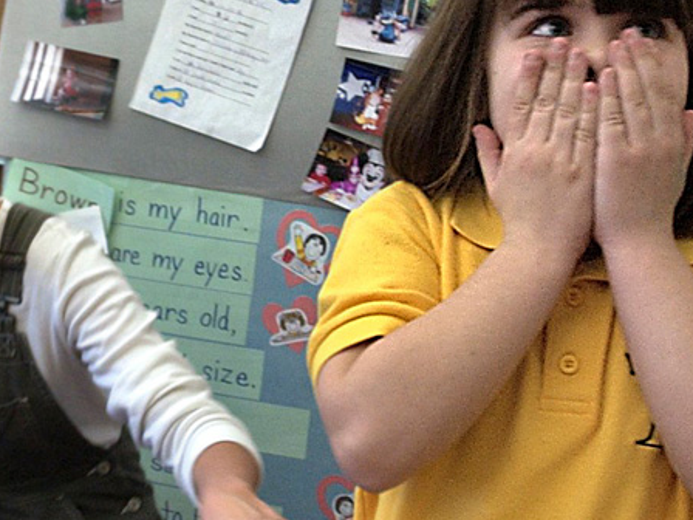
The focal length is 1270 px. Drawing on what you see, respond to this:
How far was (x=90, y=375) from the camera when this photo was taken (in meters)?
1.78

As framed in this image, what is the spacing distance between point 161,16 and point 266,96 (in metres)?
0.28

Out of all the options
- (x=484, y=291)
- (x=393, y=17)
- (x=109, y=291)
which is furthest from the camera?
(x=393, y=17)

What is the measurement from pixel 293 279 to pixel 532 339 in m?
1.60

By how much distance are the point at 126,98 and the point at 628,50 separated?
1.76 metres

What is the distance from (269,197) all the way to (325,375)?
5.11 ft

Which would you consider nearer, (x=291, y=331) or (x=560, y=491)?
(x=560, y=491)

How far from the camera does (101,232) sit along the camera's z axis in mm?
2591

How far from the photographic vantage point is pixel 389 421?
93cm

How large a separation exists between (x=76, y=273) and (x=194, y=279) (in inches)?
32.4

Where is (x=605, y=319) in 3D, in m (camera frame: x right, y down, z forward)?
(0.20, 0.05, 1.01)

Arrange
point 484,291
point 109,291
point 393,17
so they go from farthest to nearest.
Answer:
point 393,17 > point 109,291 > point 484,291

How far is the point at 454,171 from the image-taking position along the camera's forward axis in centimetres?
107

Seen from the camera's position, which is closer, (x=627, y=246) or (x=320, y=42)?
(x=627, y=246)

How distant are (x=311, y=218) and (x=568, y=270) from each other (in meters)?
1.59

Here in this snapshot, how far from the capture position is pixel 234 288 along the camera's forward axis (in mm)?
2550

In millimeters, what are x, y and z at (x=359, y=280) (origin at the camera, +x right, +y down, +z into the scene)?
(10, 16, 1001)

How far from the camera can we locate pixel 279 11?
2.51 metres

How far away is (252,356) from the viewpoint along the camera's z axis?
2.55m

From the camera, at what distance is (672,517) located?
1.00 meters

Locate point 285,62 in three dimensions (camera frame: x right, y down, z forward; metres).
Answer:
(-0.12, -0.39, 2.50)

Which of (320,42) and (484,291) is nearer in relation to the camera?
(484,291)

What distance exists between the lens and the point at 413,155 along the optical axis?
1090 millimetres
